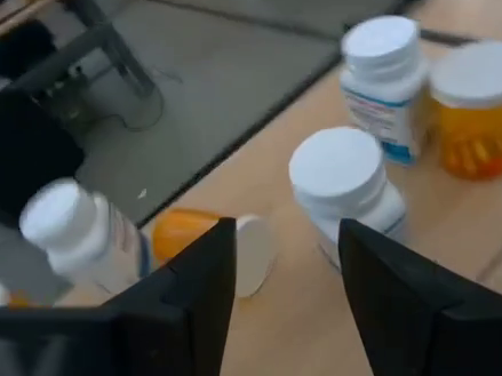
Would a rule saying the gripper must be to the left of the white cap at (483, 74), in the camera's view, be satisfied?
A) no
B) yes
Answer: B
Taking the top-left corner as the origin, which would have the maximum y pixel coordinate, the white cap at (483, 74) or the white bottle at (343, 188)?
A) the white bottle
B) the white cap
Answer: A
If a cursor that belongs on the white bottle at (343, 188) sat on the white cap at (483, 74) instead, which way would it be off, right or left?
A) right
B) left
Answer: A
